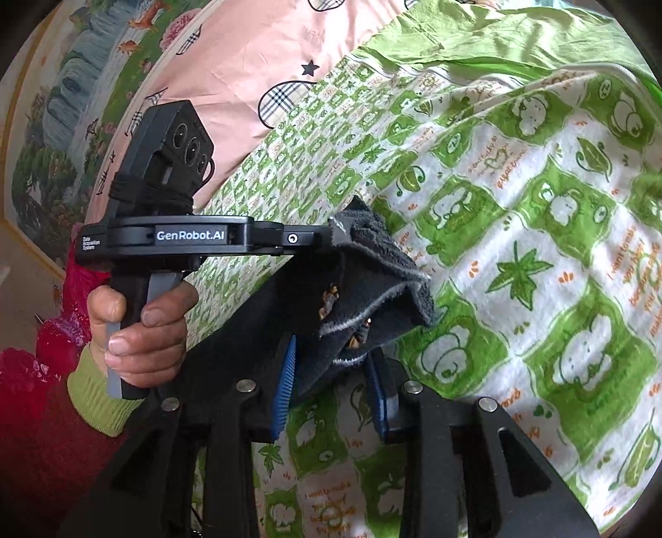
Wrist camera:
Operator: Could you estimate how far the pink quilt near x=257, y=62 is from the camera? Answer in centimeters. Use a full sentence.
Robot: In camera coordinates, the pink quilt near x=257, y=62 has a depth of 43.2 cm.
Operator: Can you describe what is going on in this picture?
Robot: A person's hand holds a black gripper device that is gripping a dark piece of cloth over a bed with patterned bedding, while another gripper's jaws reach in from the bottom.
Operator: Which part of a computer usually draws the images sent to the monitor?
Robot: The graphics processor (GPU)
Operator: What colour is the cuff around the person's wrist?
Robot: The cuff is light yellow-green.
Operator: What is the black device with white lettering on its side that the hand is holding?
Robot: A hand-held robot gripper
